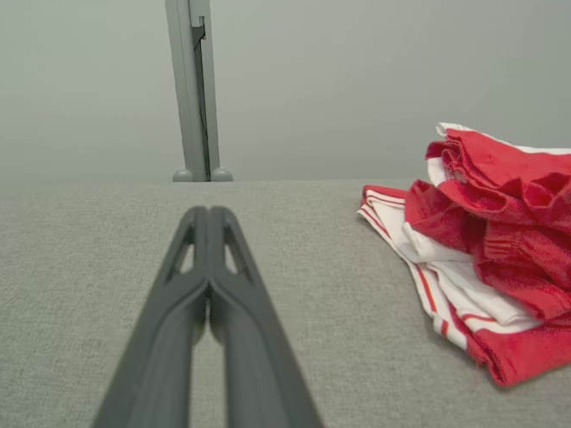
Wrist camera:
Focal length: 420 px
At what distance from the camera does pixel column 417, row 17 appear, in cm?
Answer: 63.9 cm
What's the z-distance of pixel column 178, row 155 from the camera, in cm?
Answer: 74.1 cm
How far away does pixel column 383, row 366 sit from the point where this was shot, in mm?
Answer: 248 mm
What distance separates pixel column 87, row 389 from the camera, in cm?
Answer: 21.8 cm
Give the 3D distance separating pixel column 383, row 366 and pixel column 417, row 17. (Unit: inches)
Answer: 22.1 in
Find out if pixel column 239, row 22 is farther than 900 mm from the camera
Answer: No
